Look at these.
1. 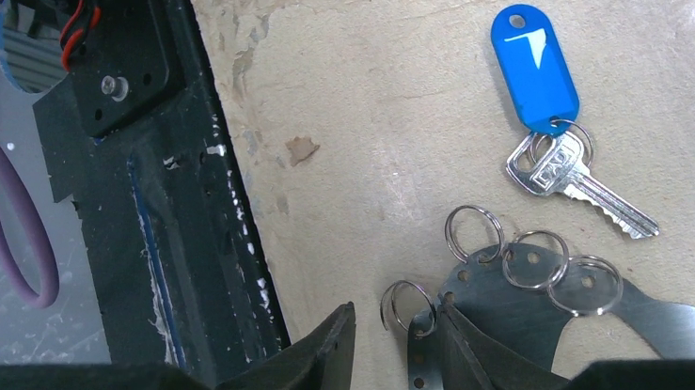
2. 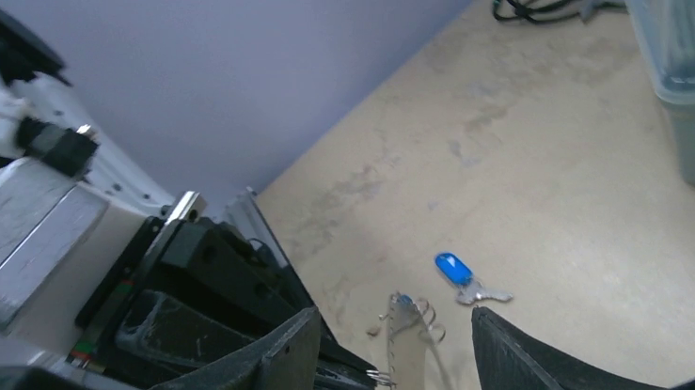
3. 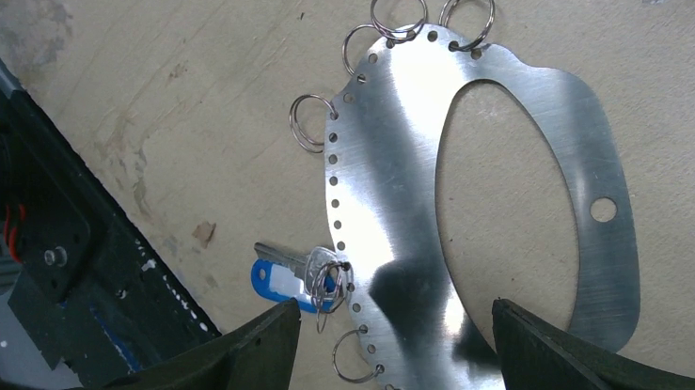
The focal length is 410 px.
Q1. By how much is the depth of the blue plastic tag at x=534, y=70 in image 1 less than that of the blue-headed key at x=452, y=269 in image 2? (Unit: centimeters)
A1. 26.1 centimeters.

